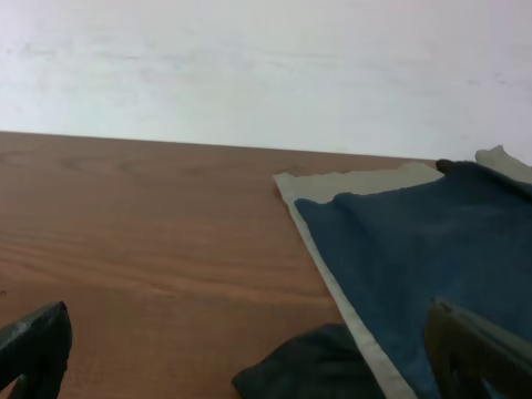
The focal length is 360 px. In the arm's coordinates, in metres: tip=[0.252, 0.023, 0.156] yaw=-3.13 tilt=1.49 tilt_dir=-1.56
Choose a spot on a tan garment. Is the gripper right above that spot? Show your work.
Tan garment: at (336, 182)
Going straight down, the gripper lands: below the picture
Offset right in the picture ≈ 0.122 m
Offset up in the picture ≈ 0.373 m
Picture right, in the arm's axes = (cos(yaw), sin(yaw)) = (cos(-3.13), sin(-3.13)) = (-1.000, -0.012)
Picture up, in the arm's axes = (-sin(yaw), cos(yaw)) = (0.012, -1.000)
Move = offset right · picture right + offset up · picture up = 0.122 · (-1.000, -0.012) + 0.373 · (0.012, -1.000) = (-0.118, -0.374) m
Goal = tip + move = (0.252, 0.023) + (-0.118, -0.374) = (0.134, -0.351) m
Length of the move = √((-0.118)² + (-0.374)²) = 0.392 m
Lined up (within 0.02 m)? 0.392 ≥ 0.02, so no
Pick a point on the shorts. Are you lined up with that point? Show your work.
Shorts: at (447, 244)
Going straight down, the gripper lands: below the picture
Offset right in the picture ≈ 0.201 m
Offset up in the picture ≈ 0.225 m
Picture right, in the arm's axes = (cos(yaw), sin(yaw)) = (cos(-3.13), sin(-3.13)) = (-1.000, -0.012)
Picture up, in the arm's axes = (-sin(yaw), cos(yaw)) = (0.012, -1.000)
Move = offset right · picture right + offset up · picture up = 0.201 · (-1.000, -0.012) + 0.225 · (0.012, -1.000) = (-0.198, -0.227) m
Goal = tip + move = (0.252, 0.023) + (-0.198, -0.227) = (0.054, -0.204) m
Length of the move = √((-0.198)² + (-0.227)²) = 0.301 m
Lined up (within 0.02 m)? 0.301 ≥ 0.02, so no
